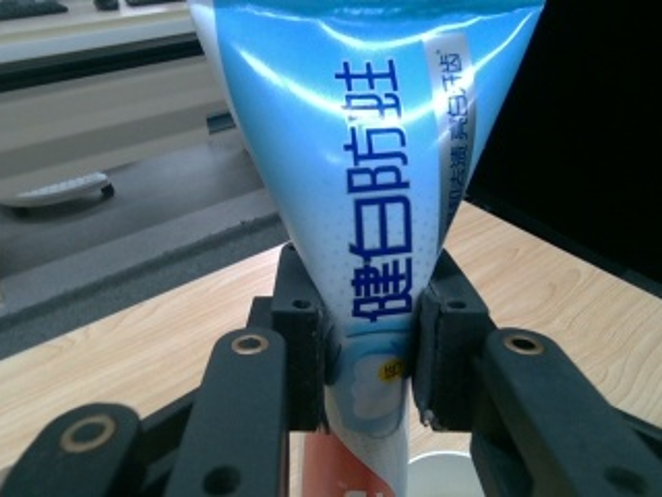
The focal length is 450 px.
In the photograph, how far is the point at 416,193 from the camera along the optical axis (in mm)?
78

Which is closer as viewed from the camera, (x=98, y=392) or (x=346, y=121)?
(x=346, y=121)

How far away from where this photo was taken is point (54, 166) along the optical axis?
1309mm

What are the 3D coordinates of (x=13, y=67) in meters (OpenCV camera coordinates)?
(-0.811, -0.463, 1.109)

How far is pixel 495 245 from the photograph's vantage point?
1.797 feet

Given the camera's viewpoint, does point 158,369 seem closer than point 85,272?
Yes

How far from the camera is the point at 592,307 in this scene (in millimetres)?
456

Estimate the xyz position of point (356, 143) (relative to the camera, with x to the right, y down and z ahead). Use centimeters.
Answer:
(0.4, -1.7, 7.5)

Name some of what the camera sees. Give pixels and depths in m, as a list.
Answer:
- blue toothpaste tube [363,187]: 0.077 m

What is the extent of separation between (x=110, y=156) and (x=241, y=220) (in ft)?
1.689

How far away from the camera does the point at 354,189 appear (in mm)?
77

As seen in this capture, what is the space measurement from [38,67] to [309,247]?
4.551 ft

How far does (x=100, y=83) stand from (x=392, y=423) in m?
1.442

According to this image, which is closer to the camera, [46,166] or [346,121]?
[346,121]

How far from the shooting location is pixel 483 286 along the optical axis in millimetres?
485

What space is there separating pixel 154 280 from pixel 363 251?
60.44 inches

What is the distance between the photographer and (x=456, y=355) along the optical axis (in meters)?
0.079

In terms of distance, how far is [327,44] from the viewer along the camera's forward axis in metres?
0.075
